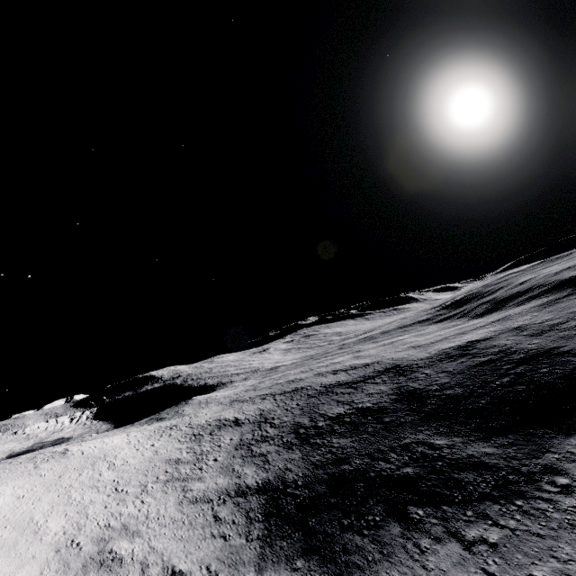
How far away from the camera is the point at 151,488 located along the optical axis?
46812mm

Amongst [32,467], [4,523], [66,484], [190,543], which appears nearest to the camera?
[190,543]

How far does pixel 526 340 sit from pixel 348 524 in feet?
159

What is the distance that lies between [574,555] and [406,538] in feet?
40.1

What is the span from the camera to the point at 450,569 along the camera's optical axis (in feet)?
71.9

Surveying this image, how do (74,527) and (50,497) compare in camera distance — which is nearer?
(74,527)

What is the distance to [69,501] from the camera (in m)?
43.3

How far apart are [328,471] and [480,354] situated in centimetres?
4020

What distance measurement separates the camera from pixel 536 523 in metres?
22.3

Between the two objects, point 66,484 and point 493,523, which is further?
point 66,484

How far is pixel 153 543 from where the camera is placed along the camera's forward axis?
35.1 meters

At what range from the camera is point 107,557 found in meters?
33.3

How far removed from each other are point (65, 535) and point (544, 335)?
3207 inches

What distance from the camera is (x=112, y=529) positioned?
37.7 metres

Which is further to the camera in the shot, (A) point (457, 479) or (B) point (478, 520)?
(A) point (457, 479)

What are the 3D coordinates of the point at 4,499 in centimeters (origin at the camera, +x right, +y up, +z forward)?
(-4175, -3103, 4234)

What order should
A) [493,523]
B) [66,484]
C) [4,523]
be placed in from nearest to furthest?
[493,523] → [4,523] → [66,484]

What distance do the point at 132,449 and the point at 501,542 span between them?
65733mm

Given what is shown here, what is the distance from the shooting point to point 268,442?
55.7m

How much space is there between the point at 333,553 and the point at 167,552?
19809 mm

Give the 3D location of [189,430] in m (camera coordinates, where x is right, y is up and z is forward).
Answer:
(-24.55, -35.54, 71.75)

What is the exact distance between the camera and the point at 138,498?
145 ft

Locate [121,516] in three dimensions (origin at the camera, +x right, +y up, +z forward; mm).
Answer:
(-23351, -31910, 40281)
